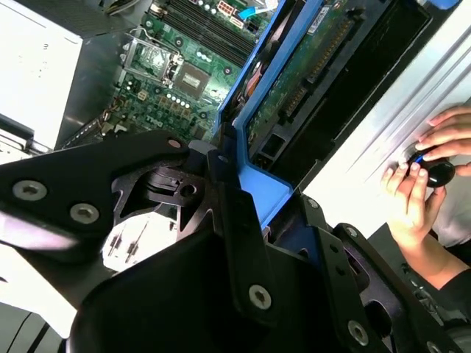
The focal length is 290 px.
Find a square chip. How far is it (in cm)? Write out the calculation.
Location: (192, 80)
Opposite edges: (178, 73), (205, 87)
Size in the image = √((205 − 178)² + (87 − 73)²) = 30 px
True size ≈ 4.2 cm
Distance from the camera = focal length × true size / size in the image = 290 × 4.2 / 30 = 40.6 cm
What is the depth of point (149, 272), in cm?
6.6
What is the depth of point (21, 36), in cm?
26.1
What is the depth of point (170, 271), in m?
0.069
